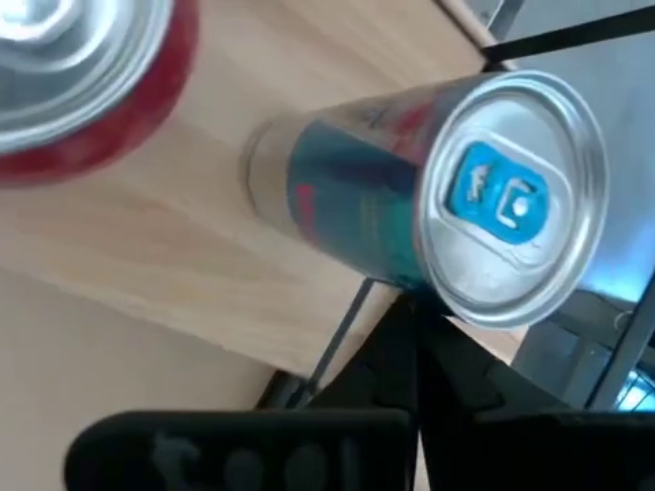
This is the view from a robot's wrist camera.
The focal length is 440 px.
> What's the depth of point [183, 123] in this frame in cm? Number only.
18.3
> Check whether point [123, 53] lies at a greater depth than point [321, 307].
No.
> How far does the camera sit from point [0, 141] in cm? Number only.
15.8
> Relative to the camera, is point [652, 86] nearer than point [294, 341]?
No.
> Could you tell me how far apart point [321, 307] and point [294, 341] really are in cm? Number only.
2.2
